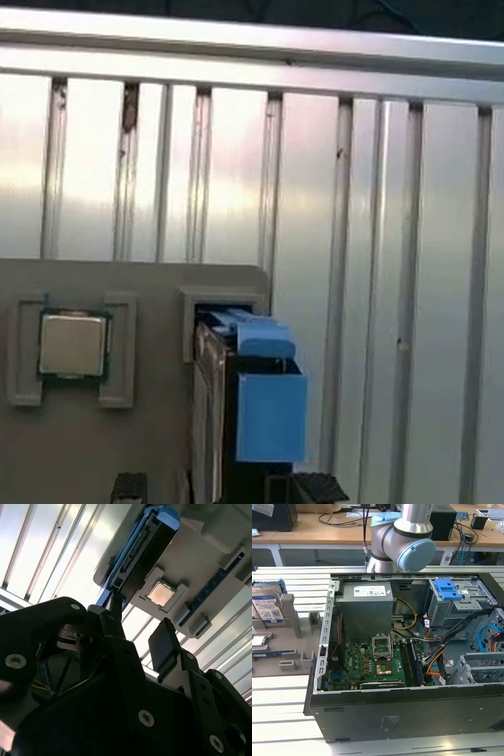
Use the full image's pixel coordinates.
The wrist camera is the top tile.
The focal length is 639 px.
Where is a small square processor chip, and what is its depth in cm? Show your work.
Pixel: (71, 345)
Edges: (40, 344), (107, 344)
Size in the image = 107 - 40 = 67 px
Real size ≈ 3.4 cm
Distance from the camera = focal length * real size / size in the image = 639 * 3.4 / 67 = 32.4 cm
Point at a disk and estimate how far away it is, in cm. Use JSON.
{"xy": [235, 390], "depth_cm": 19.1}
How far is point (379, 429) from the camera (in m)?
0.352
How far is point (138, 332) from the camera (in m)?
0.338
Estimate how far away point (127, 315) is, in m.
0.332
